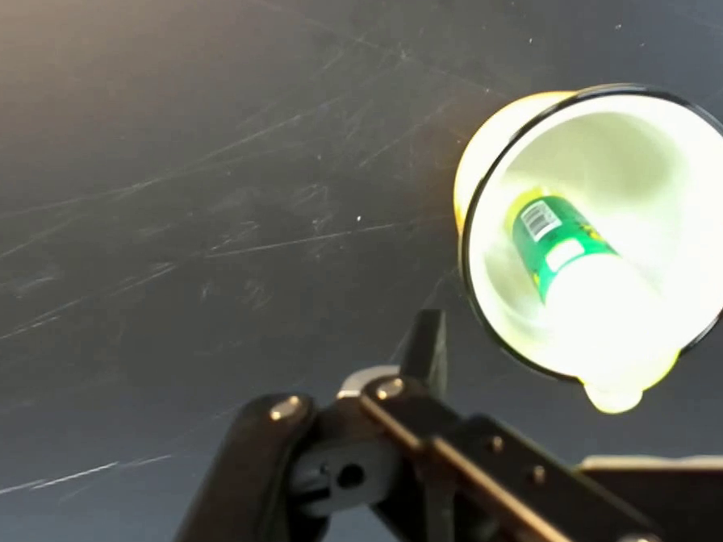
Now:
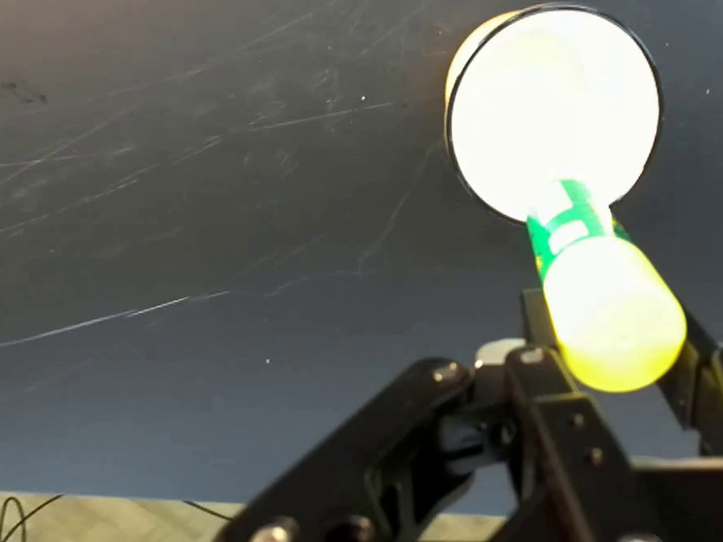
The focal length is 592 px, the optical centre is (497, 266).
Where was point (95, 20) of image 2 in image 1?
[15, 119]
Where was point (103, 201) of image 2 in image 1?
[11, 343]
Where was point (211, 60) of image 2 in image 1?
[166, 171]
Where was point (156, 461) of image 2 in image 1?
out of view
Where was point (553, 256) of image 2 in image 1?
moved
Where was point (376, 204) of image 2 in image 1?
[369, 346]
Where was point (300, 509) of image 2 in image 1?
on the gripper
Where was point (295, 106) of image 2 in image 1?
[272, 227]
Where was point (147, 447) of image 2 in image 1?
out of view
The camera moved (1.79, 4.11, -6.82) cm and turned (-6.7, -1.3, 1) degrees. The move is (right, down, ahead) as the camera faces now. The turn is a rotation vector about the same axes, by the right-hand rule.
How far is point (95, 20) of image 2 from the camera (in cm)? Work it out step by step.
Same point in image 1: (15, 119)
Lens distortion: small
With the camera's turn undone = (15, 119) rotated by (6.7, 1.3, -1) degrees = (17, 55)
Parallax in x = 17 − 95 = -78 px
Pixels from centre = 17 − 497 = -480 px
Depth = (focal length × move right − pixels from centre × move ahead) ÷ parallax = (592 × 1.79 − (-480) × (-6.82)) ÷ (-78) = (1059.68 − 3273.6) ÷ (-78) = -2213.92 ÷ (-78) = 28.4 cm
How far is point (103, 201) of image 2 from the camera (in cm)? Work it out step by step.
Same point in image 1: (11, 343)
Lens distortion: small
With the camera's turn undone = (11, 343) rotated by (6.7, 1.3, -1) degrees = (38, 281)
Parallax in y = 281 − 201 = 80 px
Pixels from centre = 281 − 266 = 15 px
Depth = (focal length × move down − pixels from centre × move ahead) ÷ parallax = (592 × 4.11 − 15 × (-6.82)) ÷ 80 = (2433.12 − (-102.3)) ÷ 80 = 2535.42 ÷ 80 = 31.7 cm
